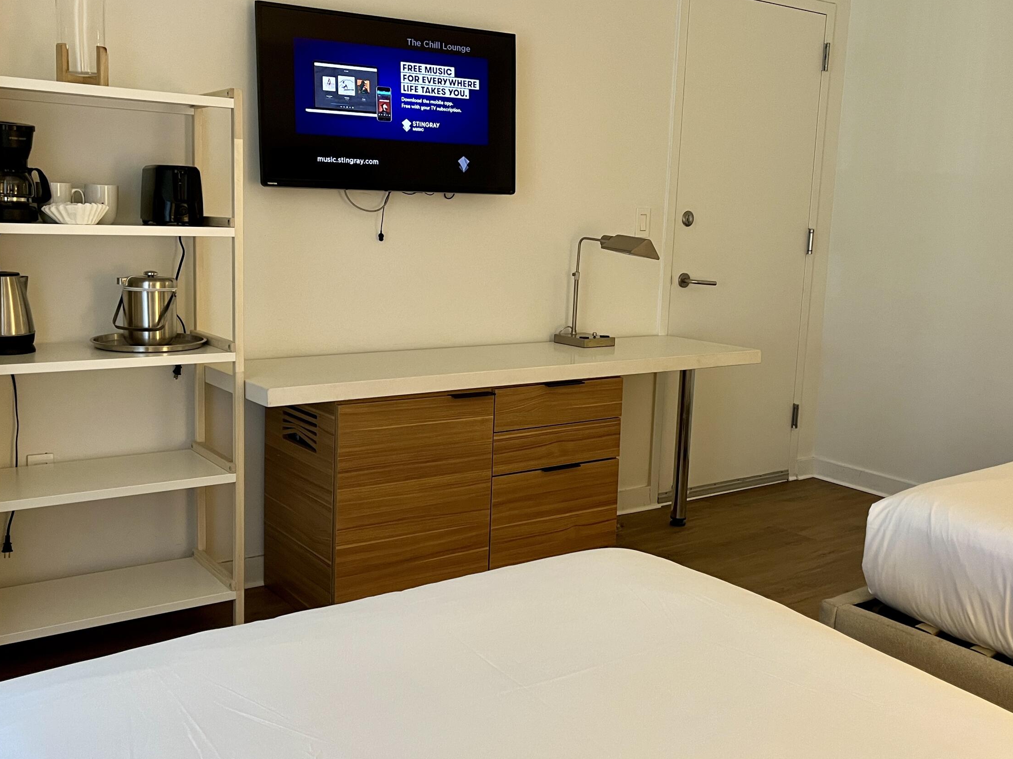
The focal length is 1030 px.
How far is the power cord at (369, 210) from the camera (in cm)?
328.7
